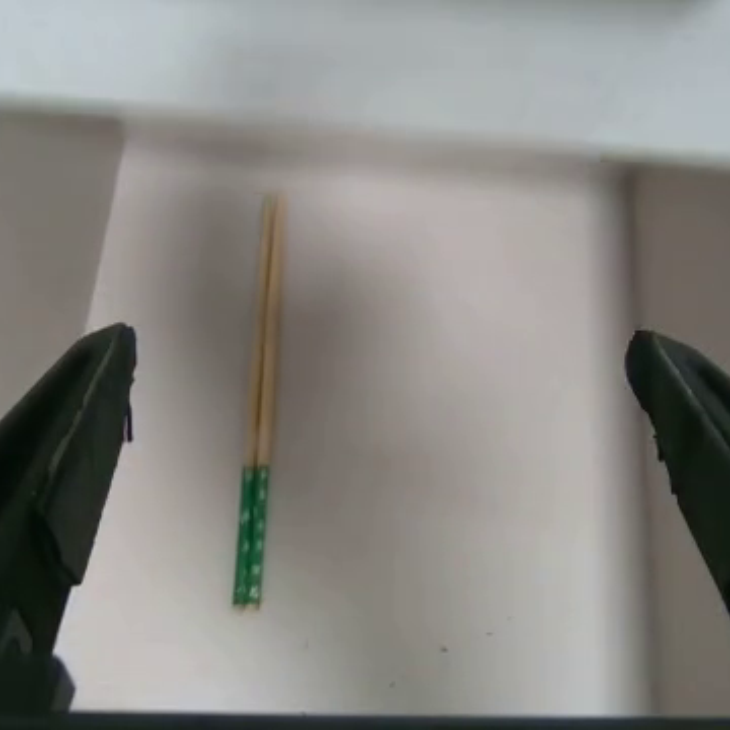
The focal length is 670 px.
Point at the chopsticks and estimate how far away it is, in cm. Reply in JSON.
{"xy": [264, 396], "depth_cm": 37.0}
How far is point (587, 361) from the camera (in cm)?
37.9
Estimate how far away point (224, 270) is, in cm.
39.7
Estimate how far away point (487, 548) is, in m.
0.35
